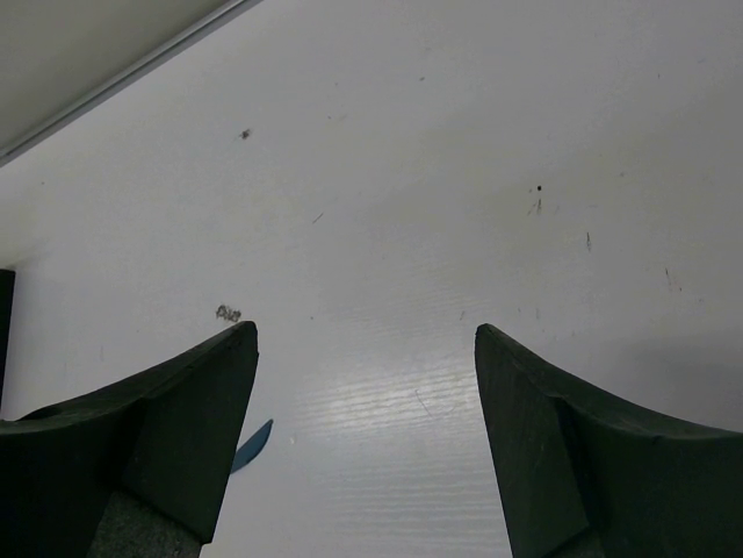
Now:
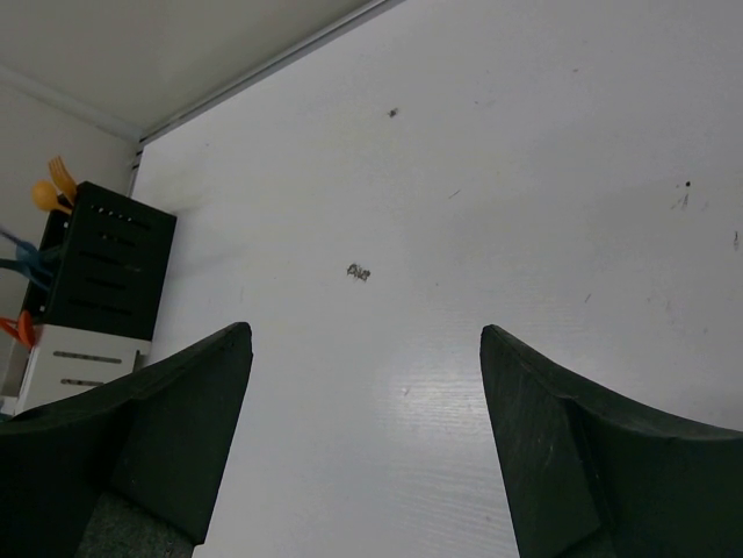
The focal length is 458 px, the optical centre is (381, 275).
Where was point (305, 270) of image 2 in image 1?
[170, 318]
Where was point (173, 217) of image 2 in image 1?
[11, 273]
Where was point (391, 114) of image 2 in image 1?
[244, 136]
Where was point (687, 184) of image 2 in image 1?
[539, 188]
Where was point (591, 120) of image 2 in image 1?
[443, 129]
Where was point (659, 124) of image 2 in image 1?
[506, 130]
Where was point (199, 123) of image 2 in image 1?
[29, 160]
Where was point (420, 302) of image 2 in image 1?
[297, 340]
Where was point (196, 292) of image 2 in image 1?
[48, 358]
